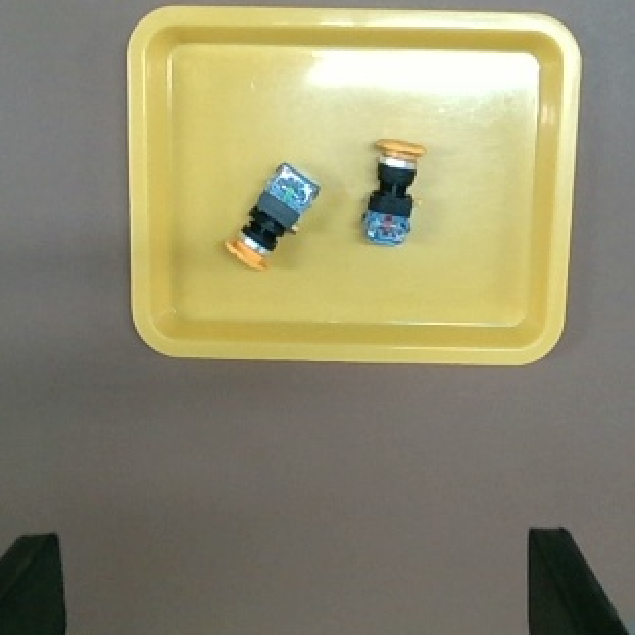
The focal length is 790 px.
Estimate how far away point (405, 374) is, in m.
0.639
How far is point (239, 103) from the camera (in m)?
0.610
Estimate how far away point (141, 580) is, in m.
0.674
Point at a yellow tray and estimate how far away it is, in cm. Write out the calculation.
Position in the image: (241, 90)
Edges: (130, 180), (571, 190)
Apparent span = √((571 − 130)² + (190 − 180)²) = 441 px
Real span ≈ 33.0 cm
Depth = focal length × real span ÷ apparent span = 790 × 33.0 ÷ 441 = 59.1 cm
